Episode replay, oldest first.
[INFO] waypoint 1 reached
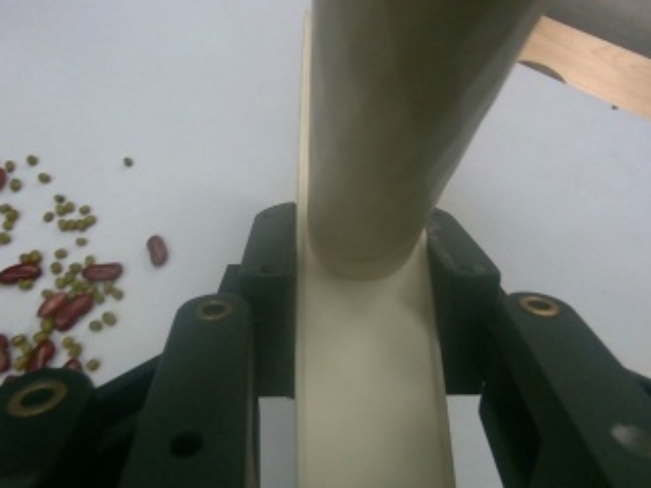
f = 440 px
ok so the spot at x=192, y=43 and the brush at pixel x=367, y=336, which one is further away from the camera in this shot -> the spot at x=192, y=43
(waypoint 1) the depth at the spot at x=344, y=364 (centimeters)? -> about 8 cm
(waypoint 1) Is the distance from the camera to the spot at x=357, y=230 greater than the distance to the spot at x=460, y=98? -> yep
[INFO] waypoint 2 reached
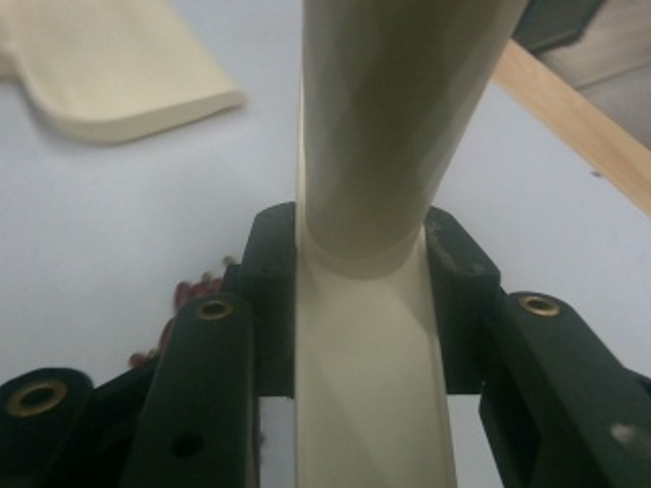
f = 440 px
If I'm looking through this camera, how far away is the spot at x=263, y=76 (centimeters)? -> about 28 cm
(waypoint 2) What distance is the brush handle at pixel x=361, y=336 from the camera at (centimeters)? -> about 8 cm
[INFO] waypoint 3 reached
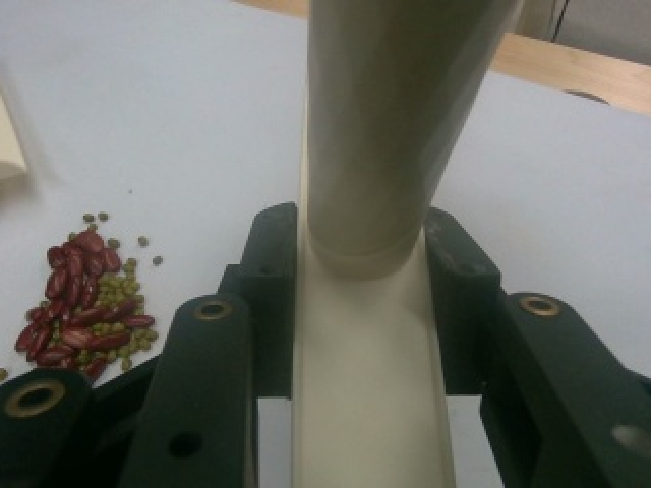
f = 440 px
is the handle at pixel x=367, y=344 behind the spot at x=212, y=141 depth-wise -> nope
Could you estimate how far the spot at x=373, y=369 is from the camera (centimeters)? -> about 8 cm
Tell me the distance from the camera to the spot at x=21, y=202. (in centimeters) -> about 24 cm
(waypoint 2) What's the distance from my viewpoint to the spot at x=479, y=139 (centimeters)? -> about 29 cm
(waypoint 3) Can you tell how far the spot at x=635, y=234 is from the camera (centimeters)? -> about 22 cm
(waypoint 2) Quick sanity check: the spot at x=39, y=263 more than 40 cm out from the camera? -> nope
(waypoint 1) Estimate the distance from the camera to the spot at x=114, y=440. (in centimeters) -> about 6 cm
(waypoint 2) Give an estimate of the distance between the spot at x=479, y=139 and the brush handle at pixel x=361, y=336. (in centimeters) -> about 24 cm
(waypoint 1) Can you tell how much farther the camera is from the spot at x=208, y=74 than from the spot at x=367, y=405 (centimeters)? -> about 18 cm
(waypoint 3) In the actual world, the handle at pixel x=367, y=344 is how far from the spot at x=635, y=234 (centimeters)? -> about 20 cm
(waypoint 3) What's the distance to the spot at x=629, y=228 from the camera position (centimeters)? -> about 22 cm
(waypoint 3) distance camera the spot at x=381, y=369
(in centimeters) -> about 8 cm
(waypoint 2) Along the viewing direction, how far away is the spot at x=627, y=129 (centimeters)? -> about 154 cm
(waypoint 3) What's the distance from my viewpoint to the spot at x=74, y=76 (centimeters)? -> about 32 cm
